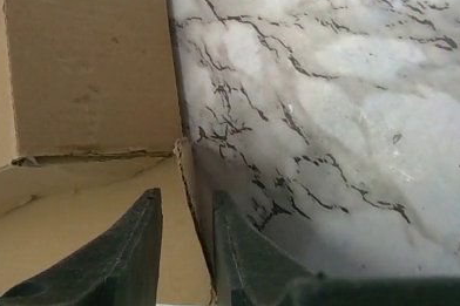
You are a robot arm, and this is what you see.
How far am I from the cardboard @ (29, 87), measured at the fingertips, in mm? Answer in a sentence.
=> From the fingertips, the distance to the cardboard @ (29, 87) comes to 59 millimetres.
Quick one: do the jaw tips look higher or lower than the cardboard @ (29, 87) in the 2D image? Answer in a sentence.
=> The jaw tips are lower in the 2D image.
